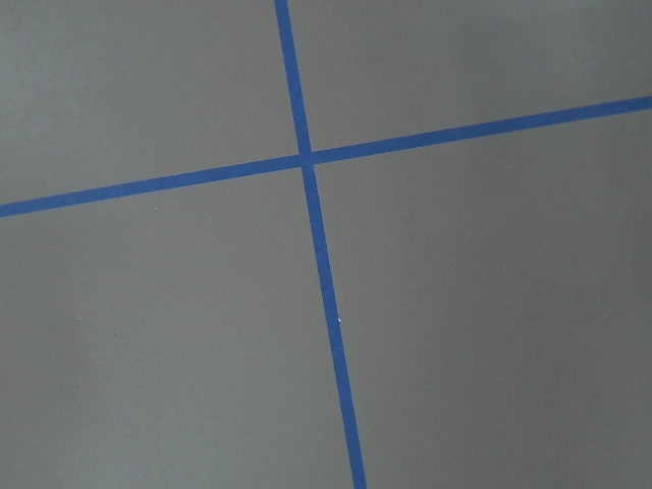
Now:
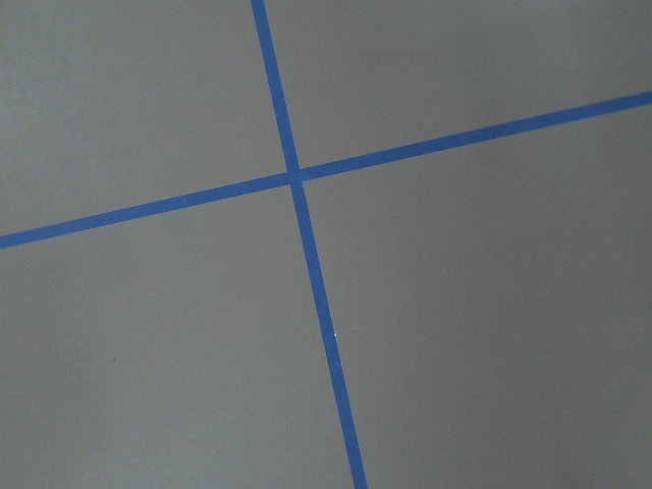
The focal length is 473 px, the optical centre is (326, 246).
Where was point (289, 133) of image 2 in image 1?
[303, 116]
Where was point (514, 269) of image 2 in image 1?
[519, 262]
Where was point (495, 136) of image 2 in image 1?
[507, 129]
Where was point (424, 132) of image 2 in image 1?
[437, 122]
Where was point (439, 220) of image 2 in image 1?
[448, 210]
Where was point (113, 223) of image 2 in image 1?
[120, 197]
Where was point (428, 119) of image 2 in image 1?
[442, 109]
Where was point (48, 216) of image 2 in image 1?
[53, 186]
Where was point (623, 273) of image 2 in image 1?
[625, 271]
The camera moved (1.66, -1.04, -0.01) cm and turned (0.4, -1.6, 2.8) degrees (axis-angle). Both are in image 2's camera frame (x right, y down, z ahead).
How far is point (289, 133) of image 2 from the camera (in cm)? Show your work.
In image 1: (303, 116)
Lens distortion: small
Corrected for the turn = (303, 116) rotated by (-0.4, 1.6, -2.8) degrees = (310, 121)
Parallax in x = 310 - 289 = 21 px
Pixels from centre = 310 - 326 = -16 px
Depth = (focal length * move right - pixels from centre * move ahead) / parallax = (473 * 1.66 - (-16) * (-0.01)) / 21 = (785.18 - 0.16) / 21 = 785.02 / 21 = 37.4 cm
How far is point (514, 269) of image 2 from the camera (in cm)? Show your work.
In image 1: (519, 262)
Lens distortion: small
Corrected for the turn = (519, 262) rotated by (-0.4, 1.6, -2.8) degrees = (535, 256)
Parallax in x = 535 - 514 = 21 px
Pixels from centre = 535 - 326 = 209 px
Depth = (focal length * move right - pixels from centre * move ahead) / parallax = (473 * 1.66 - 209 * (-0.01)) / 21 = (785.18 - (-2.09)) / 21 = 787.27 / 21 = 37.5 cm
